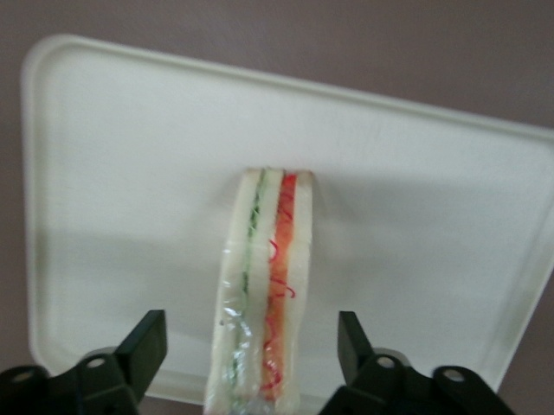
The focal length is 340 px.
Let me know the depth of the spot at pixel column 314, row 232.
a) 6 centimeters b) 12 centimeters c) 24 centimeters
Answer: c) 24 centimeters
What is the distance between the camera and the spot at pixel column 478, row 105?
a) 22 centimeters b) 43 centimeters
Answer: a) 22 centimeters
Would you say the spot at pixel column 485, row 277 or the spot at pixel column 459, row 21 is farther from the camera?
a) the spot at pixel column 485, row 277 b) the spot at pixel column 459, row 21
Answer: a) the spot at pixel column 485, row 277
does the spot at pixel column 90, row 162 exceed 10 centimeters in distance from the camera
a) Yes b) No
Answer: a) Yes
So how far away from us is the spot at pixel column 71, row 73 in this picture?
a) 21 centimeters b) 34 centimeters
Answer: a) 21 centimeters
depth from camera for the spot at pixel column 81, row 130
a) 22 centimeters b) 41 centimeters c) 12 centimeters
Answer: a) 22 centimeters
